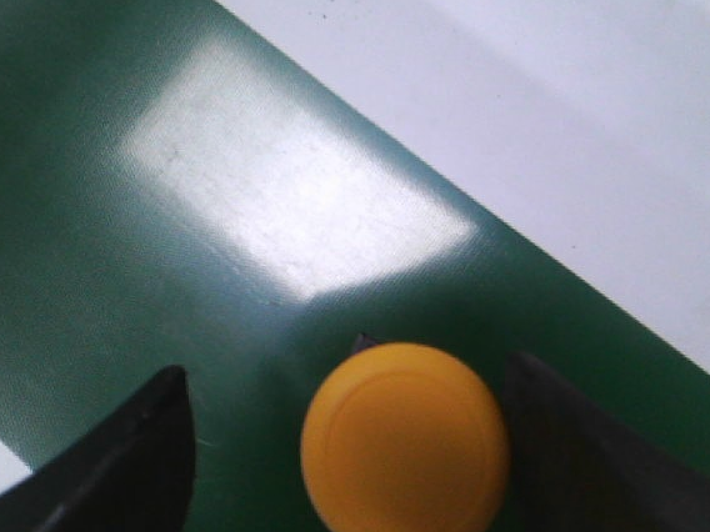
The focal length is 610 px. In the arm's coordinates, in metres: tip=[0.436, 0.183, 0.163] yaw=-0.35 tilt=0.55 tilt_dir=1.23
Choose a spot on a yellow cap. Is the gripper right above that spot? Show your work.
Yellow cap: pixel (405, 446)
Where the gripper would land: (356, 408)
Gap right in the image ≈ 0.009 m
Gap up in the image ≈ -0.006 m
Image right, in the arm's axes = (cos(yaw), sin(yaw)) = (cos(-0.35), sin(-0.35)) = (0.939, -0.343)
Image up, in the arm's axes = (-sin(yaw), cos(yaw)) = (0.343, 0.939)
Move = gap right × image right + gap up × image up = 0.009 × (0.939, -0.343) + (-0.006) × (0.343, 0.939) = (0.006, -0.009) m
Target = tip + move = (0.436, 0.183) + (0.006, -0.009) = (0.442, 0.174) m
Length of the move = √(0.006² + (-0.009)²) = 0.011 m
Lined up (within 0.02 m)? 0.011 < 0.02, so yes
